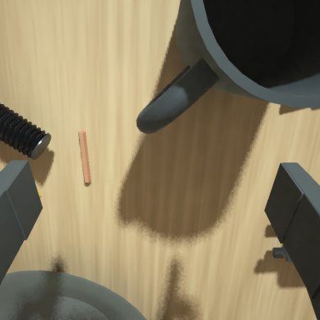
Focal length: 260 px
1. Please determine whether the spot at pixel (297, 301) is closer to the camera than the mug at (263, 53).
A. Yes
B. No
B. No
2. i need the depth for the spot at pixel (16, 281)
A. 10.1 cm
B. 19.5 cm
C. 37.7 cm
B. 19.5 cm
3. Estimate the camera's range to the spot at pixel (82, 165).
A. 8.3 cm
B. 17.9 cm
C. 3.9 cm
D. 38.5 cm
B. 17.9 cm
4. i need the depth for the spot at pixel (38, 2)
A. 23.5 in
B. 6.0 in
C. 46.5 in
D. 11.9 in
B. 6.0 in
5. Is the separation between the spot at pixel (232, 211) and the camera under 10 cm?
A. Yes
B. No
B. No
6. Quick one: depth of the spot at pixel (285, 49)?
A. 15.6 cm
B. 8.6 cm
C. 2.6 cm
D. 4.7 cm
A. 15.6 cm
